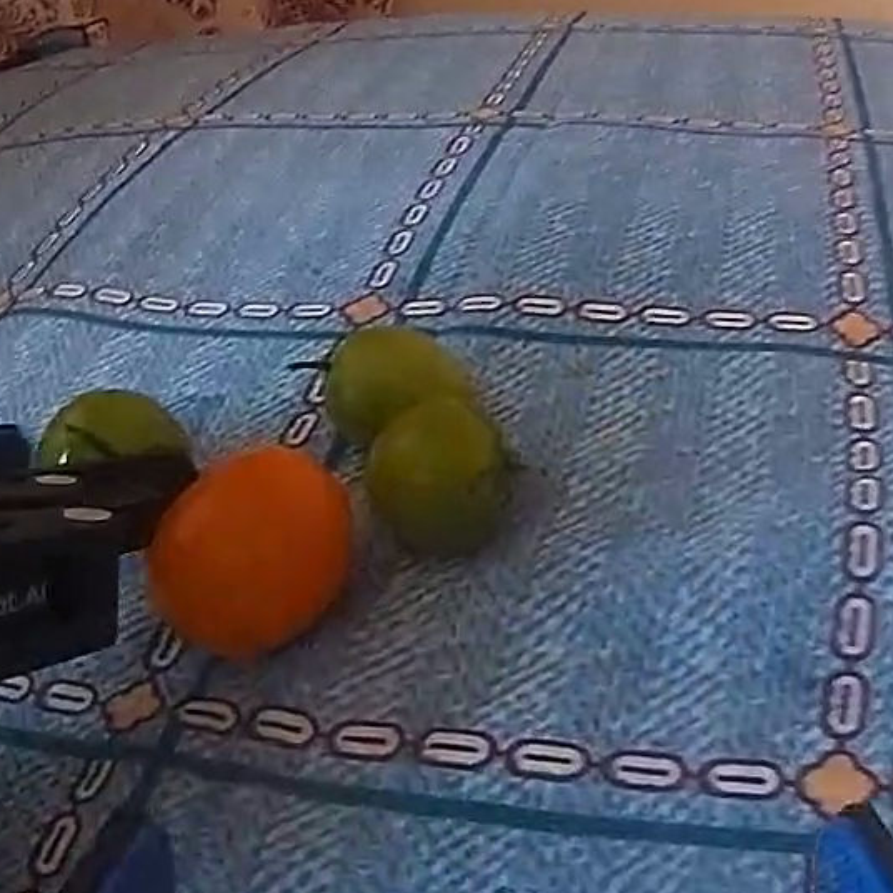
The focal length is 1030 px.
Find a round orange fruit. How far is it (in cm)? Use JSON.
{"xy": [249, 552], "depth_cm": 17.5}
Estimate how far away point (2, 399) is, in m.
0.255
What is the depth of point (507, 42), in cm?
42.3
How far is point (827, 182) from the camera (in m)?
0.288
